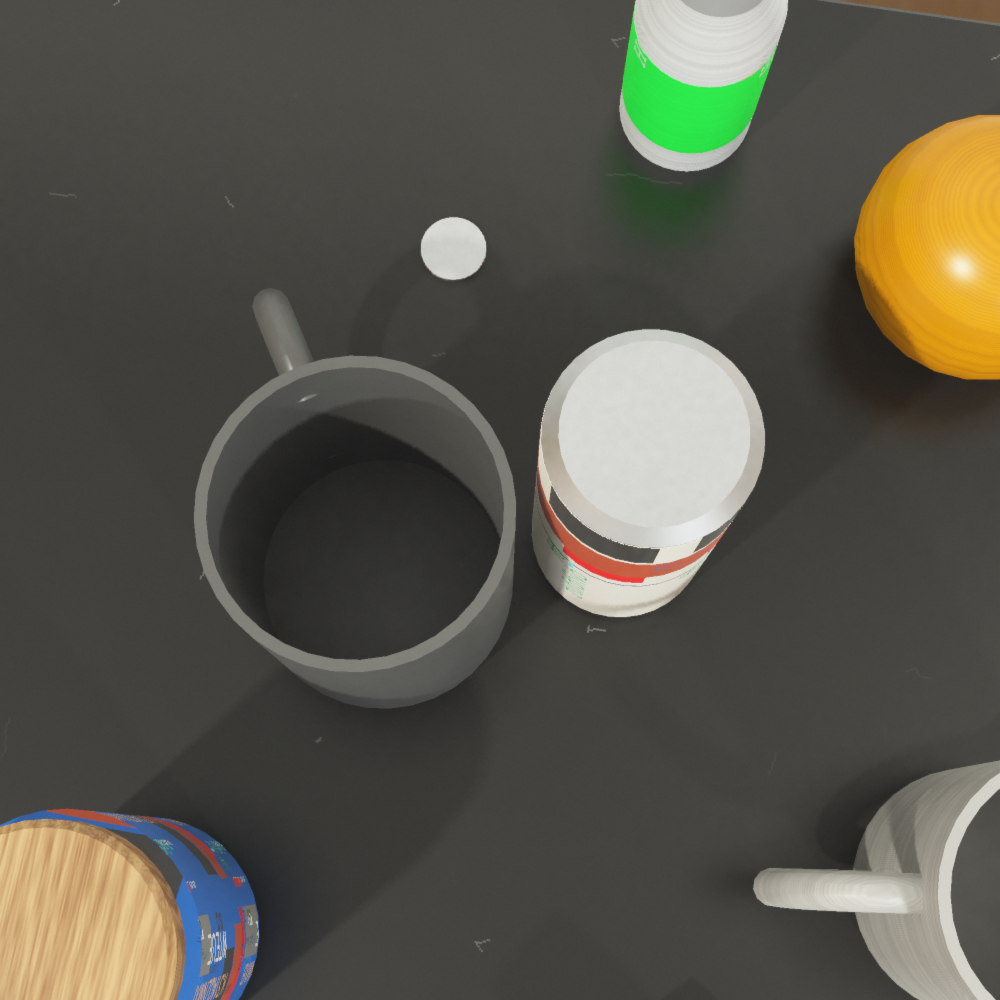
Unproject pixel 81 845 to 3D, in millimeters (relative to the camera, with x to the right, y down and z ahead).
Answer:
(-95, 79, 405)

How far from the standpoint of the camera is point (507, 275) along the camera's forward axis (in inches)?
22.21

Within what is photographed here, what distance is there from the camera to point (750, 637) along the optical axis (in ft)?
1.78

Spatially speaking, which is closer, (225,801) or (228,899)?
(228,899)

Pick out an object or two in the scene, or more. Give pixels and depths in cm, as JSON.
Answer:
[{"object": "coin", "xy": [453, 249], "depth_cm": 56.4}]

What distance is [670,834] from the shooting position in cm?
53.0

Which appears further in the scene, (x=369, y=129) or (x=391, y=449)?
(x=369, y=129)

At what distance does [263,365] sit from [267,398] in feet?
0.39

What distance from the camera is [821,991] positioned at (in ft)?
1.71

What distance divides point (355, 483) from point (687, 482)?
15.9cm

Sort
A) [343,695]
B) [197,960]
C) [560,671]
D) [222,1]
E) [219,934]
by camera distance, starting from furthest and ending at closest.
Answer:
1. [222,1]
2. [560,671]
3. [343,695]
4. [219,934]
5. [197,960]

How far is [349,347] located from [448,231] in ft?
0.16

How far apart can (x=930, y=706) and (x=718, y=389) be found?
0.551ft

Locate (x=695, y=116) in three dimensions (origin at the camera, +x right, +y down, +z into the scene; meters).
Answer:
(0.058, -0.114, 0.528)

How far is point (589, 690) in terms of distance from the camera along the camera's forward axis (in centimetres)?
53.9

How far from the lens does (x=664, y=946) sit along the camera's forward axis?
0.52m

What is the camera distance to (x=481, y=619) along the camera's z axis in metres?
0.45

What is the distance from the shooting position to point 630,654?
0.54m
